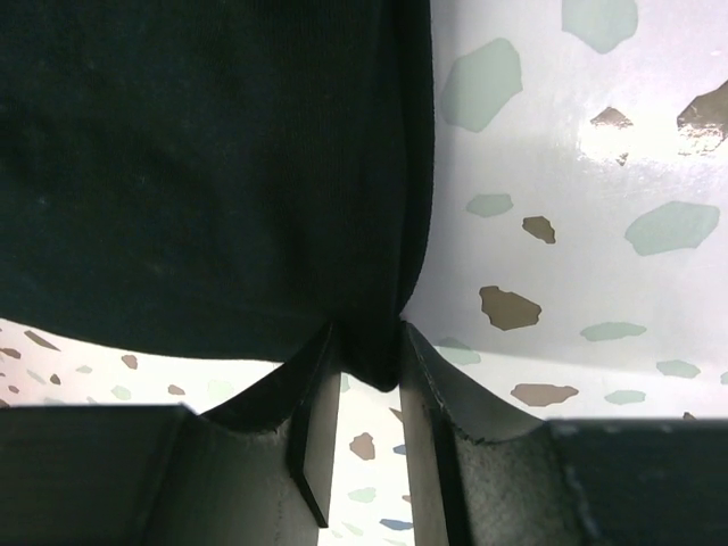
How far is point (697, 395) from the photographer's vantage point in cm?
13.7

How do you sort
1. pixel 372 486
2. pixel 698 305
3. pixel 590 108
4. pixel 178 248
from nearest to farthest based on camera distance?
pixel 590 108
pixel 698 305
pixel 178 248
pixel 372 486

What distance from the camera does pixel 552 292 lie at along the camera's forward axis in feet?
0.421

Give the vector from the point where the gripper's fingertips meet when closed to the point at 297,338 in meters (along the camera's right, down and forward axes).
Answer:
(-0.025, 0.002, 0.006)

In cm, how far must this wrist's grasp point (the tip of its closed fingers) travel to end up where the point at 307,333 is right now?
2.1

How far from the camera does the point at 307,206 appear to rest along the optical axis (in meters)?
0.123

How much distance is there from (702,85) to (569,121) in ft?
0.084

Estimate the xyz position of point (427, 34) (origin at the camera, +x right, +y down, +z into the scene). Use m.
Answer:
(0.012, -0.053, 0.096)

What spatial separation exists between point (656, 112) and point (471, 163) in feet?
0.134

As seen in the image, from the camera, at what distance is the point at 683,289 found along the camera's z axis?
0.387 feet

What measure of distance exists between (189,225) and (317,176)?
0.151 ft

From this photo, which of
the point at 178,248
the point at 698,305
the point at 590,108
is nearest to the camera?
the point at 590,108

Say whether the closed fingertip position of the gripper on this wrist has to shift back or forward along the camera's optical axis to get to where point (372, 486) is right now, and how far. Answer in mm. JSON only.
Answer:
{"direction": "forward", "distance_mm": 67}

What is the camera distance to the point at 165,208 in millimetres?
133

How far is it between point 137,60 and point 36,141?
48 mm

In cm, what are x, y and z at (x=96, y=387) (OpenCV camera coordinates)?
(-14.3, 5.5, 22.8)

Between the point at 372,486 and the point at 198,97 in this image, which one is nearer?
the point at 198,97

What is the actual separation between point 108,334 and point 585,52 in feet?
0.596

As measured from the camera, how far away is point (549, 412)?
0.157m

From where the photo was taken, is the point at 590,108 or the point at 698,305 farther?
the point at 698,305

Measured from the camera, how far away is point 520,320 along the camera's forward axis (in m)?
0.137

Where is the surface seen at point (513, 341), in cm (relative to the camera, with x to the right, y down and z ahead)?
(4.5, 2.0, 14.2)

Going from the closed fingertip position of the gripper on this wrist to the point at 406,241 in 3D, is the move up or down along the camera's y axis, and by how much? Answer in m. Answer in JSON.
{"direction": "up", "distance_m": 0.029}

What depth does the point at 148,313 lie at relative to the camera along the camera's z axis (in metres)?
0.162

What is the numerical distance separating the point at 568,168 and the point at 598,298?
0.040 metres

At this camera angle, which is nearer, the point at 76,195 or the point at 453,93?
the point at 453,93

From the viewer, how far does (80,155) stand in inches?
5.14
